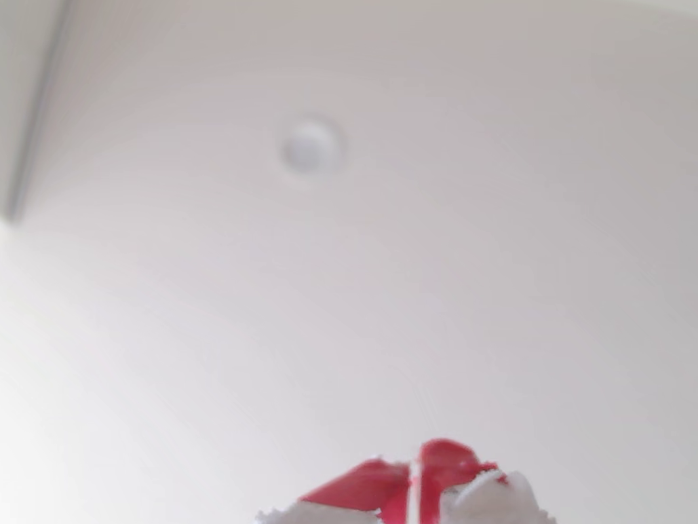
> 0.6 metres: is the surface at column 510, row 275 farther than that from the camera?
Yes
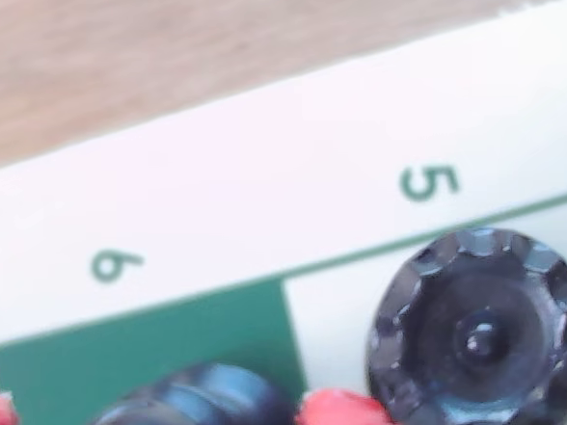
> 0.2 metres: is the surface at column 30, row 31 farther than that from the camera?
No
